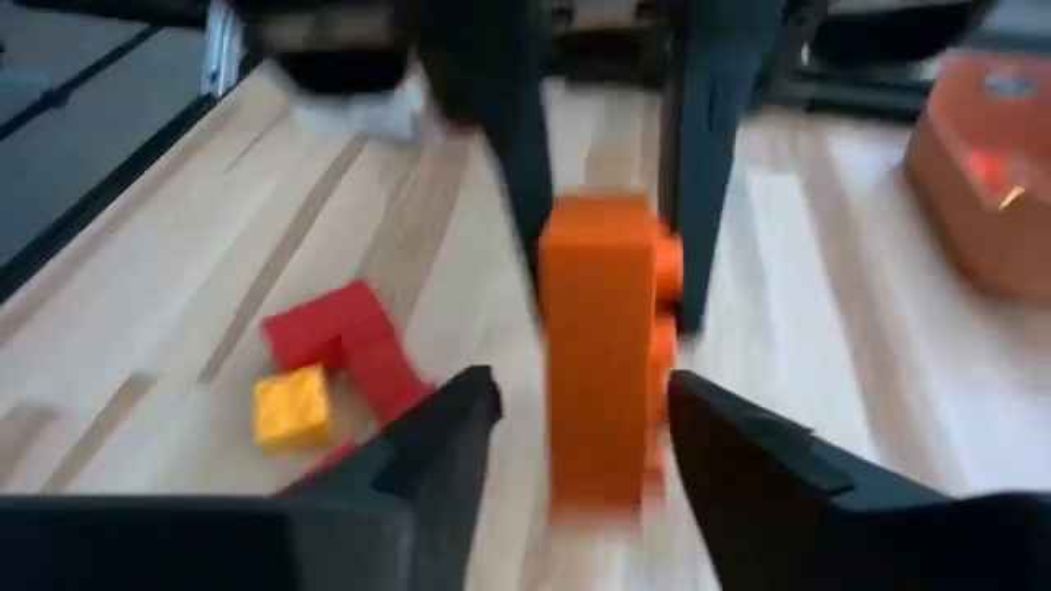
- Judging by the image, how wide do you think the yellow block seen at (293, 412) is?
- 3.4cm
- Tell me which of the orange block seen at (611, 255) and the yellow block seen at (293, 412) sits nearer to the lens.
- the orange block
